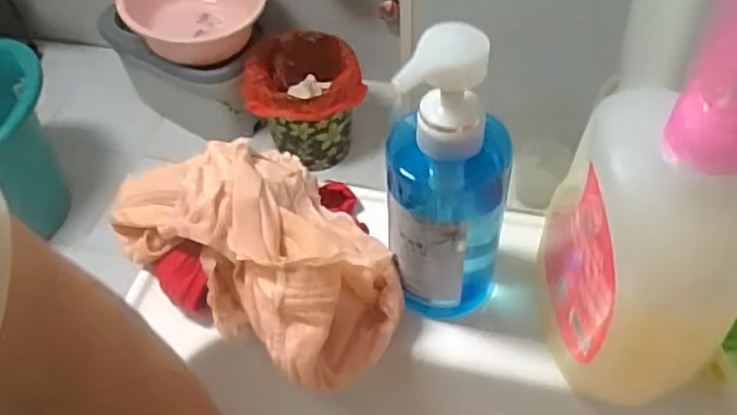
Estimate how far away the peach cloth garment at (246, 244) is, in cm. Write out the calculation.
Endpoints: (149, 169), (380, 356)
Physical span ≈ 19.0 cm
Apparent span = √((380 − 149)² + (356 − 169)²) = 297 px
Focal length ≈ 670 px
Distance from the camera = focal length × physical span ÷ apparent span = 670 × 19.0 ÷ 297 = 42.9 cm
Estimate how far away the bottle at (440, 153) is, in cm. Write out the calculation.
Endpoints: (447, 22), (447, 317)
Physical span ≈ 16.6 cm
Apparent span = 317 − 22 = 295 px
Distance from the camera = focal length × physical span ÷ apparent span = 670 × 16.6 ÷ 295 = 37.7 cm
